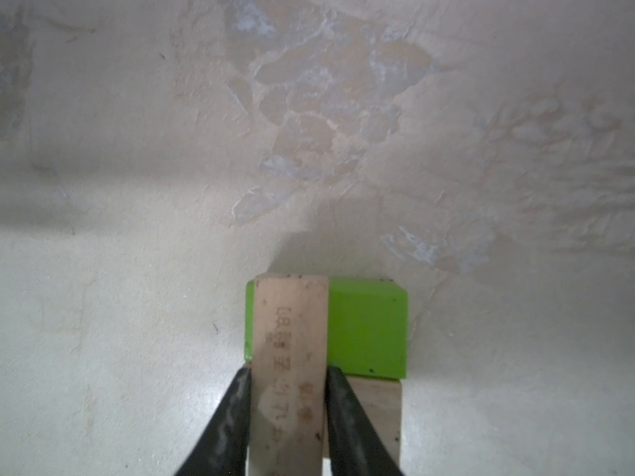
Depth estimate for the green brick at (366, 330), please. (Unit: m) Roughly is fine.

Roughly 0.10 metres.

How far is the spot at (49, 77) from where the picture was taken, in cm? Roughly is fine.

Estimated at 14 centimetres.

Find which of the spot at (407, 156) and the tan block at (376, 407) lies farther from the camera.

The spot at (407, 156) is farther.

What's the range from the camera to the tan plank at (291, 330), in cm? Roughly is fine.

Roughly 9 centimetres.

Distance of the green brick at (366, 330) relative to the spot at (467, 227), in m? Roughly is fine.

Just about 0.07 metres.

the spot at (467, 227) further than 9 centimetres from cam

yep

